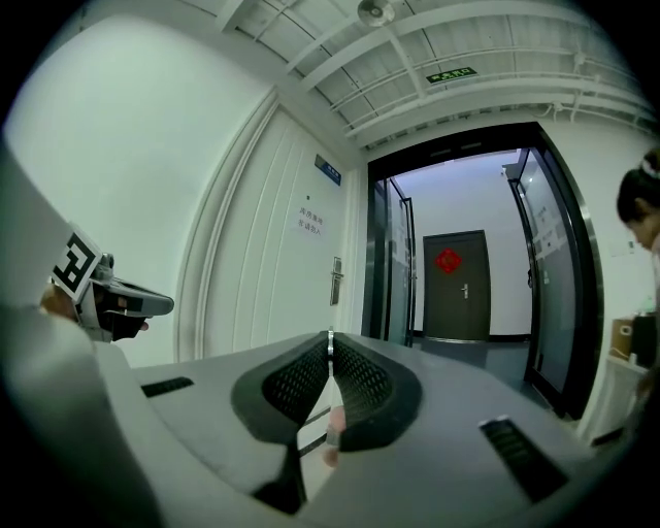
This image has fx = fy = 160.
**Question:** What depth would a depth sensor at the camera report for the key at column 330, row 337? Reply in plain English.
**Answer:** From where the picture was taken, the key at column 330, row 337 is about 4.0 in away.

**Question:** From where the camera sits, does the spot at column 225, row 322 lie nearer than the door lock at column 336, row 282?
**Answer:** Yes

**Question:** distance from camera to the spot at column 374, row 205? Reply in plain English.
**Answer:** The image puts the spot at column 374, row 205 at a depth of 58.6 in.

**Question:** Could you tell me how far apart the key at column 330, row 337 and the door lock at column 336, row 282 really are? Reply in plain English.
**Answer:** The segment joining the key at column 330, row 337 and the door lock at column 336, row 282 has a length of 39.1 in.

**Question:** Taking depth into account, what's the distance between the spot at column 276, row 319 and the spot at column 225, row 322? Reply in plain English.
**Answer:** The Euclidean distance from the spot at column 276, row 319 to the spot at column 225, row 322 measures 9.7 in.

